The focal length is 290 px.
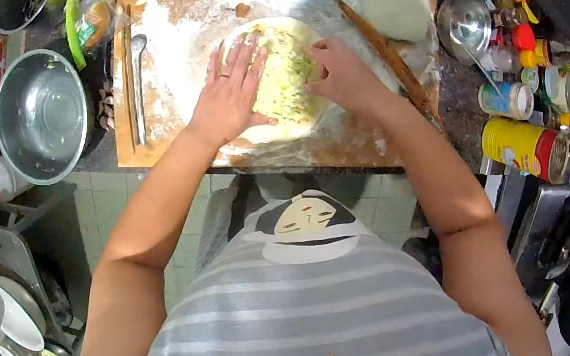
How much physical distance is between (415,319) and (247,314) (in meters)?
0.120

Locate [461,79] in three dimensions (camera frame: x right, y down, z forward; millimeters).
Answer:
(387, -206, 514)

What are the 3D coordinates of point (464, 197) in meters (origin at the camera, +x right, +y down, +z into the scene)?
(0.200, 0.023, 0.275)

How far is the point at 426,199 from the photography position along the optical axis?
1.030 feet

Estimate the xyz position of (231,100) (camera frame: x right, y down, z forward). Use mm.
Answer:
(-71, -103, 373)

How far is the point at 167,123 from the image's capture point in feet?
1.406

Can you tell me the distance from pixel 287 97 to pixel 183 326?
329 millimetres

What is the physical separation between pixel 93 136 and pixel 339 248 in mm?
457

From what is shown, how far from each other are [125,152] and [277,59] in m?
0.291

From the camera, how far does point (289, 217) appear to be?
317 mm

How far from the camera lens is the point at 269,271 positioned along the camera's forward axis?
212 millimetres

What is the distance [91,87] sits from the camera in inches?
15.77

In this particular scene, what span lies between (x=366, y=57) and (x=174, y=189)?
0.378m

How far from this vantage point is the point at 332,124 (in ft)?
1.527

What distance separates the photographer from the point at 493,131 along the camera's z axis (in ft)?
1.721

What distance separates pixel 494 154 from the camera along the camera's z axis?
538 mm

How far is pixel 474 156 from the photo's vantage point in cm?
56.2
